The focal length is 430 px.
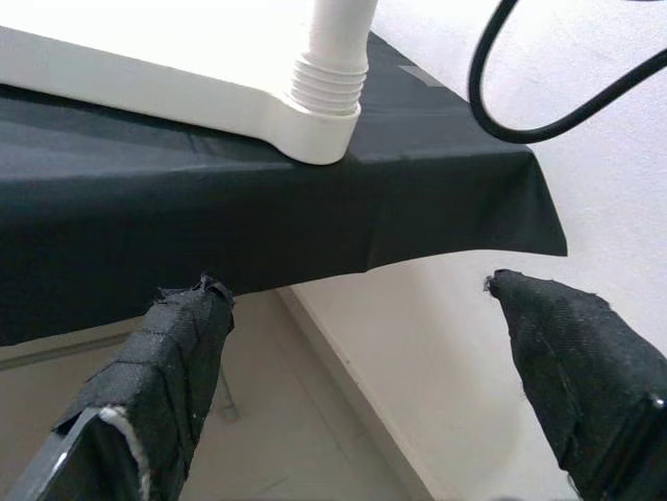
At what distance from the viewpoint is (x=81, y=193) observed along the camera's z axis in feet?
0.784

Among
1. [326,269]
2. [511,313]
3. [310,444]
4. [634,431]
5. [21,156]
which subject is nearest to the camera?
[634,431]

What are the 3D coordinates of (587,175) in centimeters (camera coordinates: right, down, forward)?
(28.1, -8.3, 46.8)

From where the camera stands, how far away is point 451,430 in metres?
0.770

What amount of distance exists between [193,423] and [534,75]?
21.57 inches

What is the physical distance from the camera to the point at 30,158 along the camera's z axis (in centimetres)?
23.7

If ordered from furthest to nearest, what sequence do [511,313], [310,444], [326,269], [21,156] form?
[310,444] → [326,269] → [21,156] → [511,313]

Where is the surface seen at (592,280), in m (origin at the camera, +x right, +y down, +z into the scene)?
(0.296, 0.034, 0.484)

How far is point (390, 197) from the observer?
36.4 centimetres

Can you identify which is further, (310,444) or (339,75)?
(310,444)

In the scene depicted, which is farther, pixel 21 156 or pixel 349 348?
pixel 349 348

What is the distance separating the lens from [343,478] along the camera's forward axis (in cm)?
83.7

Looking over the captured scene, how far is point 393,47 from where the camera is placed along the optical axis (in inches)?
26.58

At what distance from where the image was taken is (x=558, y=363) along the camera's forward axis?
0.254ft

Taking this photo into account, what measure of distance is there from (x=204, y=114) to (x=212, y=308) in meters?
0.233

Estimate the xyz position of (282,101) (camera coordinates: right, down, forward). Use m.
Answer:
(-0.035, -0.099, 0.283)

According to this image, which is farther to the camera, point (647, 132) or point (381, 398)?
point (381, 398)

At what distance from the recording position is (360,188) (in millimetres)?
340

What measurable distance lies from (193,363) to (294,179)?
237mm

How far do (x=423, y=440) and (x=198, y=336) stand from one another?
2.828ft

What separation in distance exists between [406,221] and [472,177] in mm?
83

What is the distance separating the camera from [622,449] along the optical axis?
63 millimetres
